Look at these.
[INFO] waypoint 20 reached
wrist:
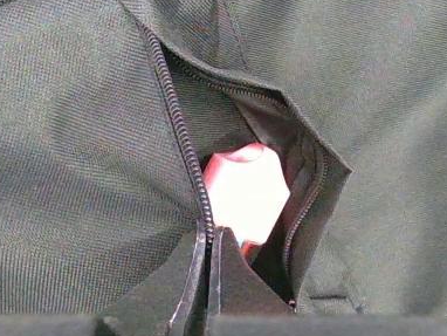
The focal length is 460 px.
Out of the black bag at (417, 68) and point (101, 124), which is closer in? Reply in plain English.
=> Looks like point (101, 124).
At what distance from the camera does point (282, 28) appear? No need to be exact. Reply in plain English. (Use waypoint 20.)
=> I'd estimate 0.19 m.
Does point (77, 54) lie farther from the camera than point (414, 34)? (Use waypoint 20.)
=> no
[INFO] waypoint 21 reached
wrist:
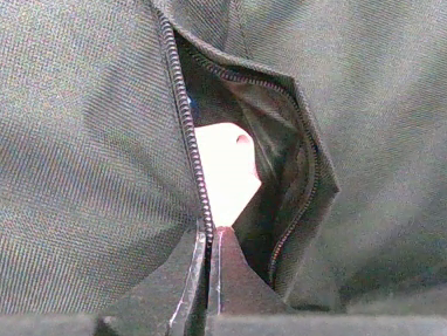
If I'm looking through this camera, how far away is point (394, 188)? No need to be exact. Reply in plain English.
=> It's roughly 0.23 m from the lens.
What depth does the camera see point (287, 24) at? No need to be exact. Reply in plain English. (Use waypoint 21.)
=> It's about 0.19 m away.
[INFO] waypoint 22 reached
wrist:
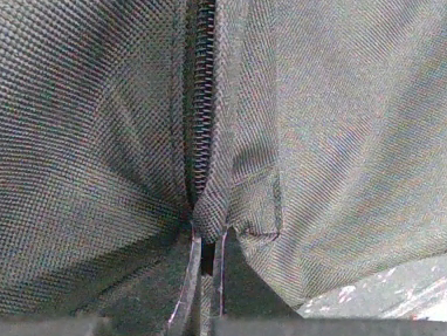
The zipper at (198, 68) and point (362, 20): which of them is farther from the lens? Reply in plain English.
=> Point (362, 20) is the farther one.
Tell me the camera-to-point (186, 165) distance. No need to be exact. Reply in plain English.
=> I'd say 0.14 m.
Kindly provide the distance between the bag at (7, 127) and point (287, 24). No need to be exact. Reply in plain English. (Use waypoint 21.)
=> I'd say 0.12 m.
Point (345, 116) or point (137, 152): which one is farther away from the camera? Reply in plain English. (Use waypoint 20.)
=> Probably point (345, 116).
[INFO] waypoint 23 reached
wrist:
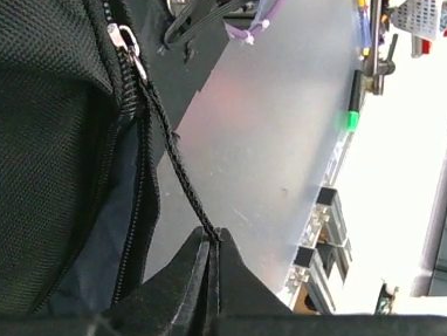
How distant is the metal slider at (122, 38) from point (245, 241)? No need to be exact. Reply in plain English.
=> The distance is about 0.43 m.
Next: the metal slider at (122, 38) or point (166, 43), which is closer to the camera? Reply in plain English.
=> The closer one is the metal slider at (122, 38).
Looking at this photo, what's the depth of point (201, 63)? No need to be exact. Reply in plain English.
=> The depth is 0.39 m.
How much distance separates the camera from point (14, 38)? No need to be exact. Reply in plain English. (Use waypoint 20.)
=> Maybe 0.16 m.
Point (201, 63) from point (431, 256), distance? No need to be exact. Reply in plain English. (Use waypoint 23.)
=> Around 2.04 m.
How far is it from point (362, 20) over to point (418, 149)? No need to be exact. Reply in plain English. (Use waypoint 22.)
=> Straight line: 0.07 m.
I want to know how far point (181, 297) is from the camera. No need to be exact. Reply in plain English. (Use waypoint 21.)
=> It's about 0.09 m away.
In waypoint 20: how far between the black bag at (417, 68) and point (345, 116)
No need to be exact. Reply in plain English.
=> That's roughly 0.04 m.
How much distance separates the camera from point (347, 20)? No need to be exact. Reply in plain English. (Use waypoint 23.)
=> Looks like 0.72 m.
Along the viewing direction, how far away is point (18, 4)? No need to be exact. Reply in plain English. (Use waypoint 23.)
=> About 0.10 m from the camera.
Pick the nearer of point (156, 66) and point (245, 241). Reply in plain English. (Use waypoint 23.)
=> Should be point (156, 66).
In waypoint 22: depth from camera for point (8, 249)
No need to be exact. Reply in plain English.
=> About 0.13 m from the camera.
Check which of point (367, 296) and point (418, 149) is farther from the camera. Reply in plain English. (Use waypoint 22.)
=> Point (367, 296) is further.
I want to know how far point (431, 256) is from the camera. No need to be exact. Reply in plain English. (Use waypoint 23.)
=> It's roughly 2.10 m from the lens.
